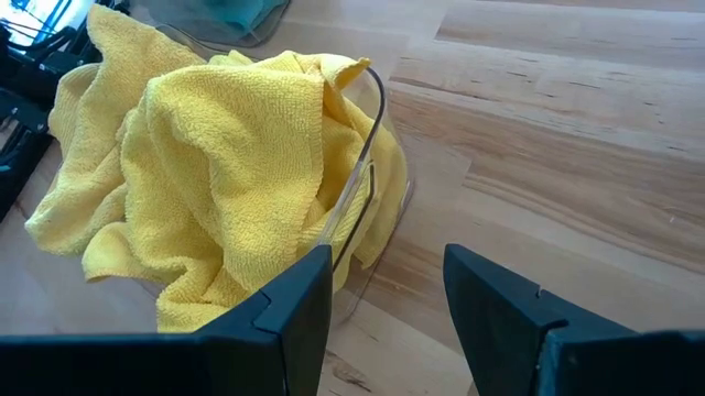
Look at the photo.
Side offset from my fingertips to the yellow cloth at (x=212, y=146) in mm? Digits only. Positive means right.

-82

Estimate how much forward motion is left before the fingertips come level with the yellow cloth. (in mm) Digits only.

74

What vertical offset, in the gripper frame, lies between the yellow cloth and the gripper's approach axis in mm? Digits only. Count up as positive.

19

